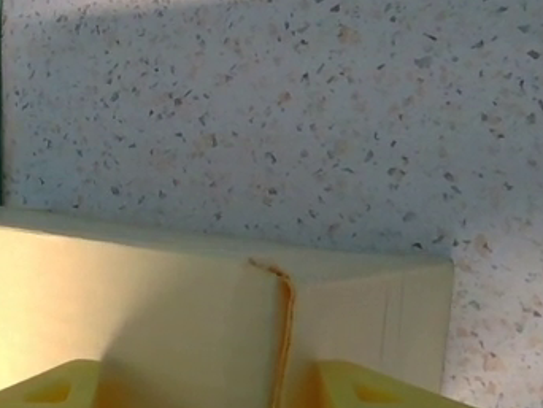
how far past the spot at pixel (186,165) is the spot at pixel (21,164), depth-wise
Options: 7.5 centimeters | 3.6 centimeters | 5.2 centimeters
3.6 centimeters
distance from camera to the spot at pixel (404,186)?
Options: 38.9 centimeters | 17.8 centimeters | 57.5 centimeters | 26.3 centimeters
17.8 centimeters
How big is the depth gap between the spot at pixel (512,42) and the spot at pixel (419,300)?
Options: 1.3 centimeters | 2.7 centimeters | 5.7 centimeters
2.7 centimeters
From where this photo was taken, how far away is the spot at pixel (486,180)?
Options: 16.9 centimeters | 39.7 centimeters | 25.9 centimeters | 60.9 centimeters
16.9 centimeters
